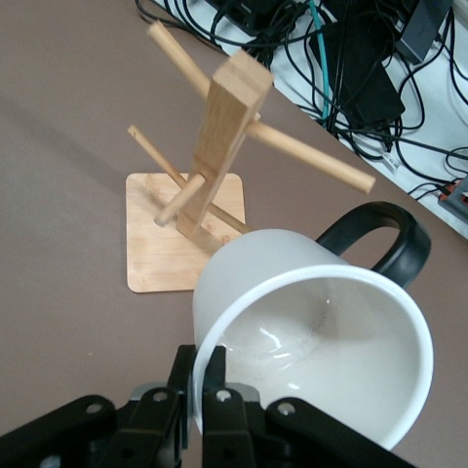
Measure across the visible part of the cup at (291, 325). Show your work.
True span ≈ 9.5 cm
Edge pixels: (194, 325), (427, 325)
Span in the image = 427 − 194 = 233 px
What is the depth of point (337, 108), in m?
0.576
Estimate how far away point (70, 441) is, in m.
0.100
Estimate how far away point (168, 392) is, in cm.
12.1
